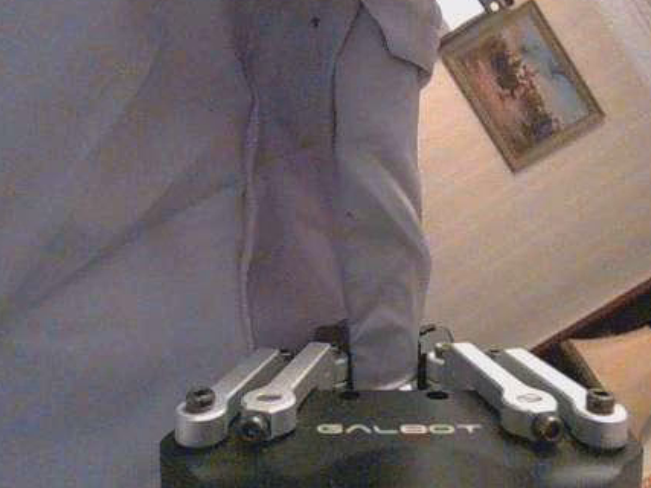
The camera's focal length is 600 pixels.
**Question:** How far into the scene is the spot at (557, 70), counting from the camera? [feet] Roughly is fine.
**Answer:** 11 feet from the camera.

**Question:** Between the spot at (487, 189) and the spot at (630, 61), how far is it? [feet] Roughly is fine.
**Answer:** Roughly 4 feet in a straight line.

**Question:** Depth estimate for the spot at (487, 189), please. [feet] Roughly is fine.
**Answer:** Somewhere near 12 feet.

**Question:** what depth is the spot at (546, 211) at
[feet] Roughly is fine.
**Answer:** About 12 feet.

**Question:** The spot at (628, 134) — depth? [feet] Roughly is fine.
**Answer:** That's 11 feet.

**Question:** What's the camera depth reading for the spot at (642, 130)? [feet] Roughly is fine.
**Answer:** About 11 feet.

